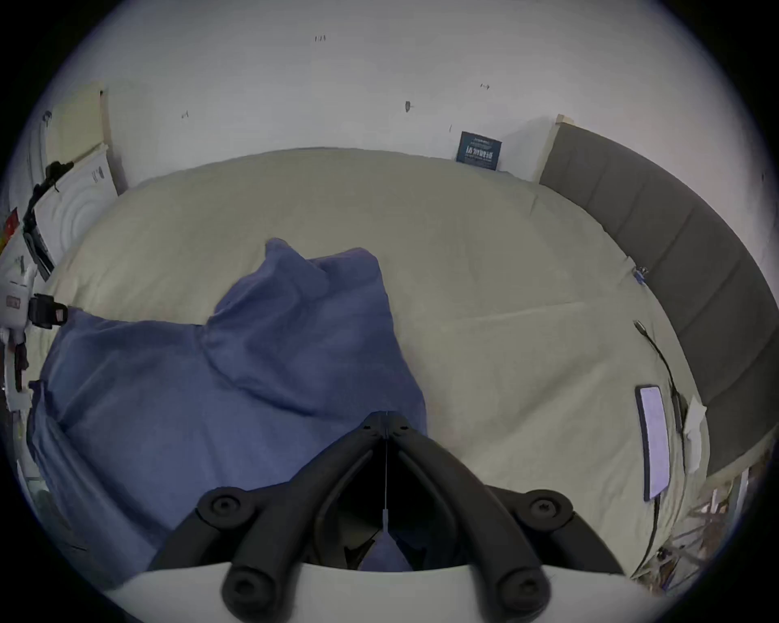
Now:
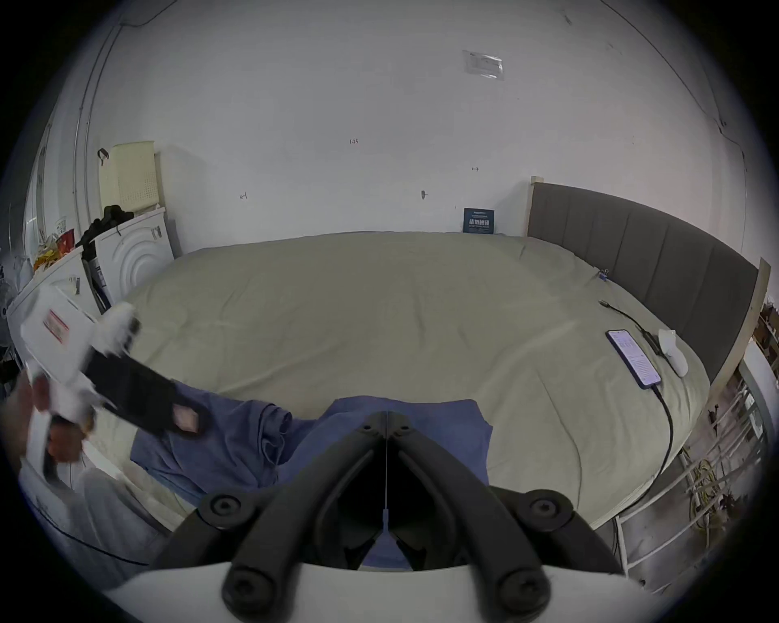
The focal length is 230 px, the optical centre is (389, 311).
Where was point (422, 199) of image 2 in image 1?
[406, 112]
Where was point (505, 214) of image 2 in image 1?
[515, 150]
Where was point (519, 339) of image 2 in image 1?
[499, 415]
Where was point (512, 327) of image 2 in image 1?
[495, 375]
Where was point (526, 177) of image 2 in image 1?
[550, 114]
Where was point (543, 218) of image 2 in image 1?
[565, 168]
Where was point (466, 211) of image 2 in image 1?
[464, 135]
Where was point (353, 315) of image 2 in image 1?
[200, 308]
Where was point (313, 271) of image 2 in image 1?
[209, 210]
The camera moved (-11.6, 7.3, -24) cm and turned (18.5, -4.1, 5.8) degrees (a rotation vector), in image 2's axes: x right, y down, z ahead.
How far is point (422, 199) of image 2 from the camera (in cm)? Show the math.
Same point in image 1: (406, 112)
Lens distortion: too large to triangulate
Depth by eye ~ 107.6 cm
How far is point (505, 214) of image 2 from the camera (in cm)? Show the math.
Same point in image 1: (515, 150)
Lens distortion: too large to triangulate
Depth by eye ~ 110.3 cm
